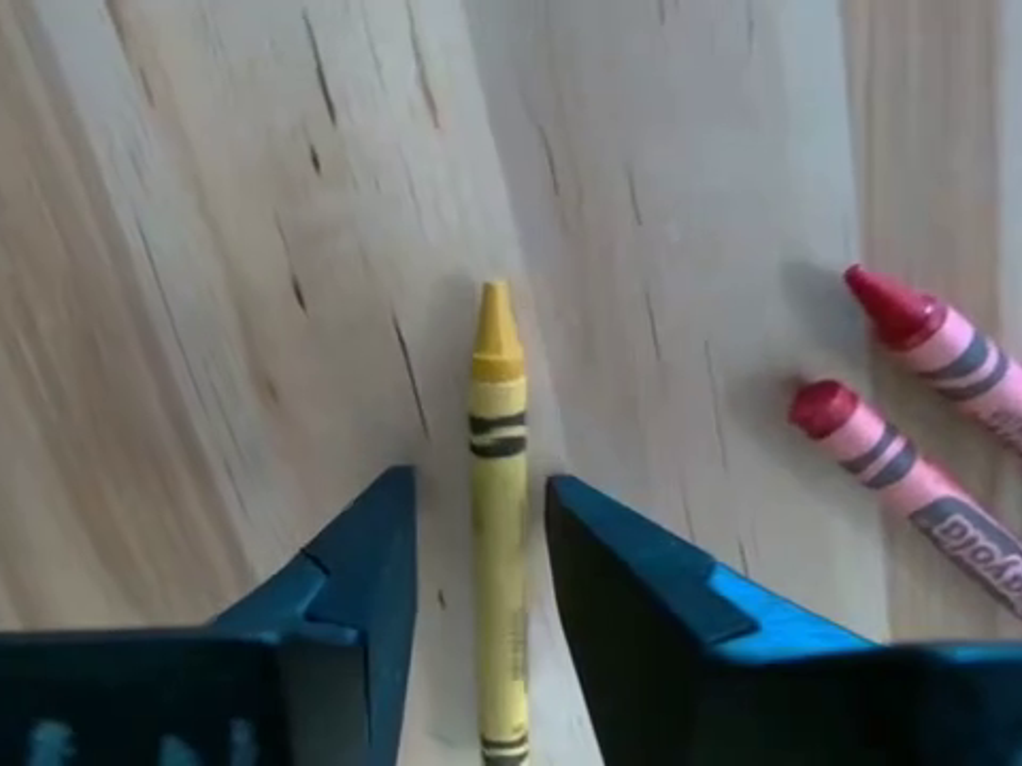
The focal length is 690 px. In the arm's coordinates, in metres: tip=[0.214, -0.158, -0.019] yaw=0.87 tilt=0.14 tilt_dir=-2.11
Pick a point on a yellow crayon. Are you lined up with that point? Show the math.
Yellow crayon: at (492, 511)
Going straight down, the gripper lands at: (503, 501)
Offset right in the image ≈ -0.002 m
Offset up in the image ≈ 0.005 m
Image right, in the arm's axes = (cos(yaw), sin(yaw)) = (cos(0.87), sin(0.87)) = (0.645, 0.764)
Image up, in the arm's axes = (-sin(yaw), cos(yaw)) = (-0.764, 0.645)
Move = offset right × image right + offset up × image up = -0.002 × (0.645, 0.764) + 0.005 × (-0.764, 0.645) = (-0.005, 0.002) m
New position = tip + move = (0.214, -0.158) + (-0.005, 0.002) = (0.209, -0.156) m
Distance to move = √((-0.005)² + 0.002²) = 0.005 m
Lined up (within 0.02 m)? 0.005 < 0.02, so yes
